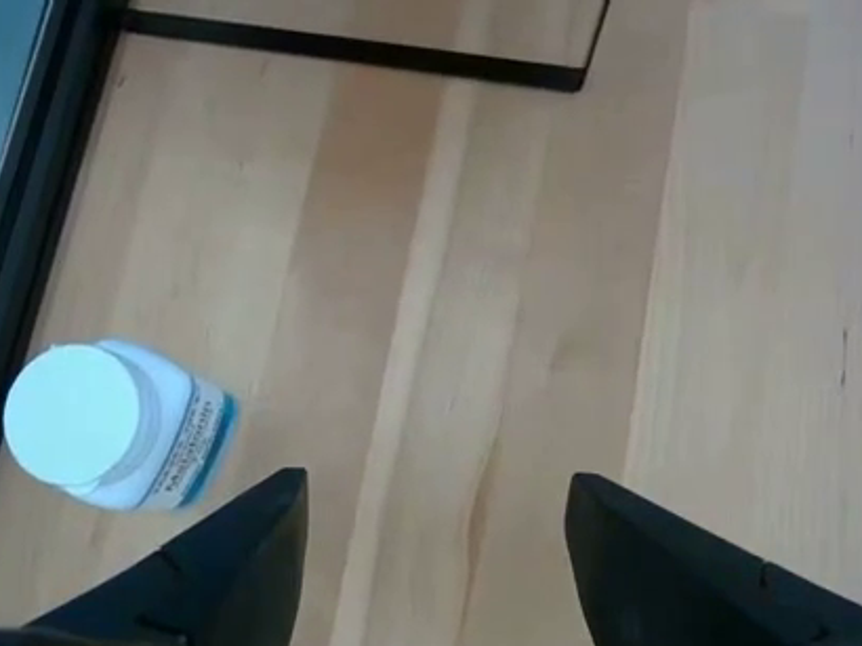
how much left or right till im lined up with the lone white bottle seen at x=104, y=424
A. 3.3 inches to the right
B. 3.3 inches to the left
B
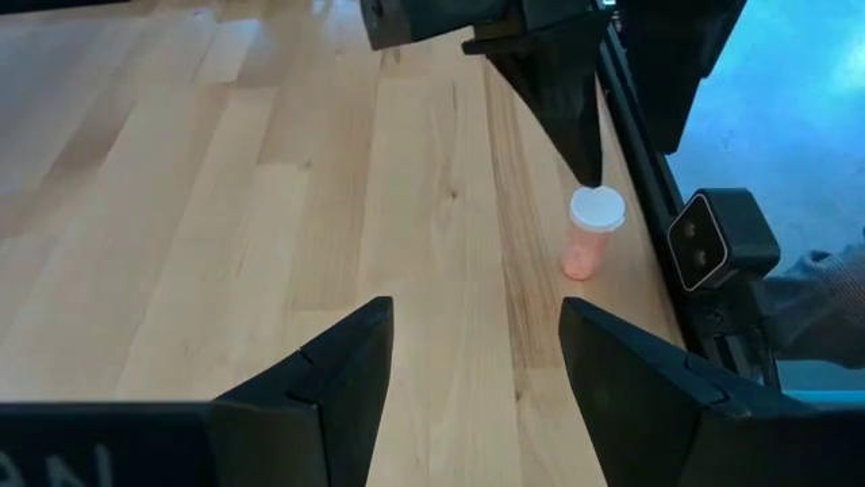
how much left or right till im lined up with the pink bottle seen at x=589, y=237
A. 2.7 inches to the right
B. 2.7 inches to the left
A
